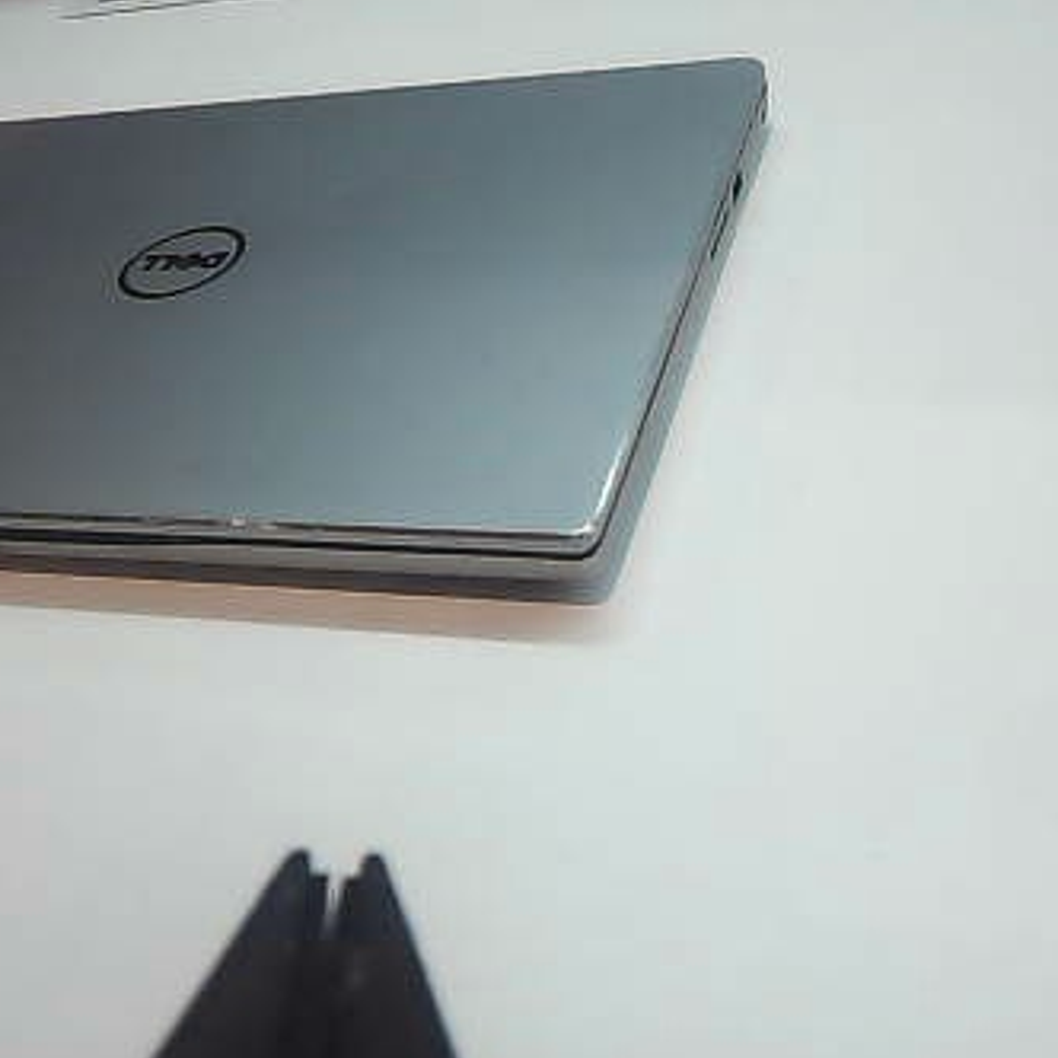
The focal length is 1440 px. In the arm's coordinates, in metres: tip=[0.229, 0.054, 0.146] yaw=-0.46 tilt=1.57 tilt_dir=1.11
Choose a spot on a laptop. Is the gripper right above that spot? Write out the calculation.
Laptop: at (361, 336)
Where the gripper would land: below the image
Error right in the image ≈ -0.051 m
Error up in the image ≈ 0.264 m
Image right, in the arm's axes = (cos(yaw), sin(yaw)) = (cos(-0.46), sin(-0.46)) = (0.896, -0.444)
Image up, in the arm's axes = (-sin(yaw), cos(yaw)) = (0.444, 0.896)
Move = error right × image right + error up × image up = -0.051 × (0.896, -0.444) + 0.264 × (0.444, 0.896) = (0.072, 0.259) m
New position = tip + move = (0.229, 0.054) + (0.072, 0.259) = (0.301, 0.313) m
Distance to move = √(0.072² + 0.259²) = 0.269 m
Lined up (within 0.02 m)? 0.269 ≥ 0.02, so no
